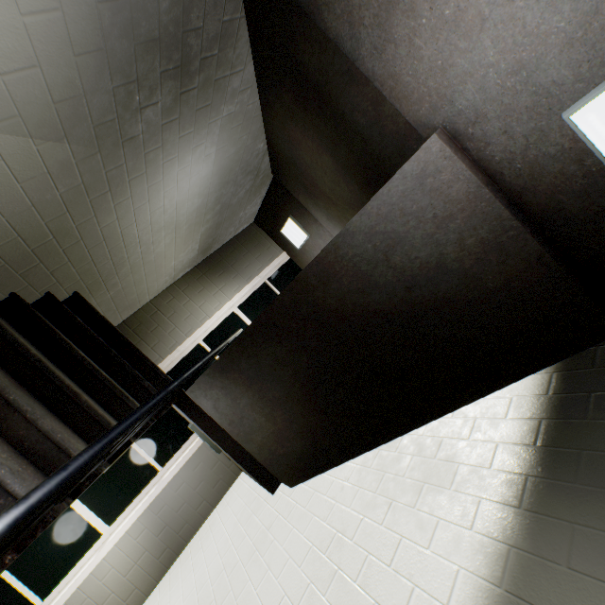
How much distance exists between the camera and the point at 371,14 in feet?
4.91

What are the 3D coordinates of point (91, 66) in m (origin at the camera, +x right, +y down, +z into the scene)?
(-1.09, -1.22, 1.56)

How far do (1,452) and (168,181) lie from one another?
234 cm

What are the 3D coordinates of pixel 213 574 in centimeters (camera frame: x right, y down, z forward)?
(-91, 277, 308)

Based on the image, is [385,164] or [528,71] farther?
[385,164]

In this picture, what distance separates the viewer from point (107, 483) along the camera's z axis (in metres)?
4.23

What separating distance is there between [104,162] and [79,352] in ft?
4.80

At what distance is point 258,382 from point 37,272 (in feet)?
6.55

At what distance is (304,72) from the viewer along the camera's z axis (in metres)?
2.06

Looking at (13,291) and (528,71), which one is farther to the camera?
(13,291)

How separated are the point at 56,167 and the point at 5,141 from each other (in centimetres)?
33

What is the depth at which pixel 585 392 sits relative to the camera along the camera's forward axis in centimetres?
157

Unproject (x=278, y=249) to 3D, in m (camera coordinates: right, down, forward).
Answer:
(-0.50, -1.12, 6.32)

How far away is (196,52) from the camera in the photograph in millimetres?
1996

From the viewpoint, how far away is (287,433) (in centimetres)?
286

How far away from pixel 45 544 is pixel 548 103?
20.8 ft

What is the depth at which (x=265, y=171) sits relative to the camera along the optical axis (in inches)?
182

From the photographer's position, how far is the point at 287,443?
9.58ft

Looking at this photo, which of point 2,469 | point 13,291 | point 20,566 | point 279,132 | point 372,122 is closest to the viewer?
point 2,469

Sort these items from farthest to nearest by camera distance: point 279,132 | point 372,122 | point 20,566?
1. point 20,566
2. point 279,132
3. point 372,122

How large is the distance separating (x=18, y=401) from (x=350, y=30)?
2.74 m

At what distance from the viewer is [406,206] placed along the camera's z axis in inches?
69.4

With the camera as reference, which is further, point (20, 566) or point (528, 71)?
point (20, 566)
